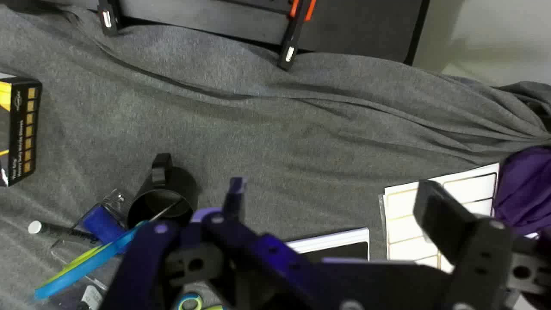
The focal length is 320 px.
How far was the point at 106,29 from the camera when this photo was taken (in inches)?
15.49

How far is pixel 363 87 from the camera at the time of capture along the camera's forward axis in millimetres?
455

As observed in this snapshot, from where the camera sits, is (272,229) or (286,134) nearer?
(286,134)

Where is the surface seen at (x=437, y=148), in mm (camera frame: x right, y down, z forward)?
(250, -12, 487)

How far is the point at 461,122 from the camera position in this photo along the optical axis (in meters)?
0.478

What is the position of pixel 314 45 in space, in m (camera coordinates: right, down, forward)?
(0.057, -0.161, 0.459)

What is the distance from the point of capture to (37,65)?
0.413m

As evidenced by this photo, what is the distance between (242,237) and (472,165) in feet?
1.700

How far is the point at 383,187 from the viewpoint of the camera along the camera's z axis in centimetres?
50.2

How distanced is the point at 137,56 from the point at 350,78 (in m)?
0.290

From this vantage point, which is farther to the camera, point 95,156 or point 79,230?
point 95,156

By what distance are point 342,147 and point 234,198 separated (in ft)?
1.212

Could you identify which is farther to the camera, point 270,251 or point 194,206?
point 194,206

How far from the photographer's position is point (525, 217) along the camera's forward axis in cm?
49.4

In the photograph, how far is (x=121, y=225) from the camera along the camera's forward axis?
0.449 m

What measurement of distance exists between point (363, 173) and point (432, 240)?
1.168ft

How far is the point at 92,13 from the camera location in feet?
1.309

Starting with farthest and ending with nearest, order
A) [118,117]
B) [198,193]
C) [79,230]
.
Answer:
[198,193] → [118,117] → [79,230]

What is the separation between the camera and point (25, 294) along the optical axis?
0.501 meters

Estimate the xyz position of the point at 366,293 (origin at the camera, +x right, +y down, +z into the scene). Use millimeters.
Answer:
(23, 35, 81)

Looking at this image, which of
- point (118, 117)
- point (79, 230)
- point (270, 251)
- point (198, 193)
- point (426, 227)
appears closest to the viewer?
point (270, 251)

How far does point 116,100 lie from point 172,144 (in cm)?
9.6

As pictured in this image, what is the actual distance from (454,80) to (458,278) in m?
0.458
